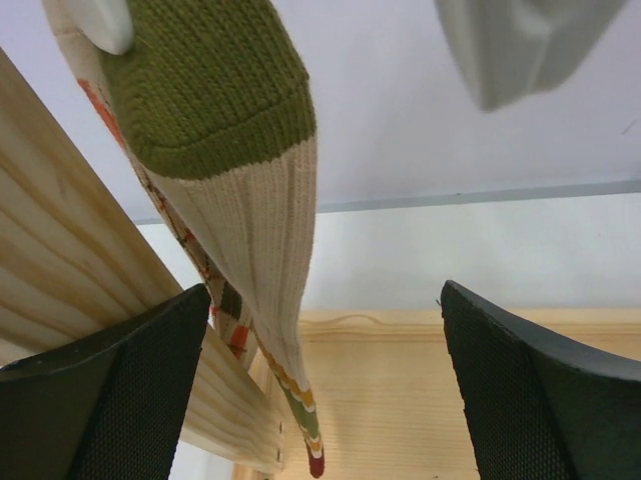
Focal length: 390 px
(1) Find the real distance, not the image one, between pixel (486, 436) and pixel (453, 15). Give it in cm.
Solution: 36.3
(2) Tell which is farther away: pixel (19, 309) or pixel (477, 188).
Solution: pixel (477, 188)
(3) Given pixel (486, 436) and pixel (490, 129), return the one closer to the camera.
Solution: pixel (486, 436)
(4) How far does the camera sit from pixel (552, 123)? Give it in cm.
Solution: 45.9
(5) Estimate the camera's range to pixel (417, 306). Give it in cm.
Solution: 44.6
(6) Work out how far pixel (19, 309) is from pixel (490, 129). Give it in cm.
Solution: 48.3
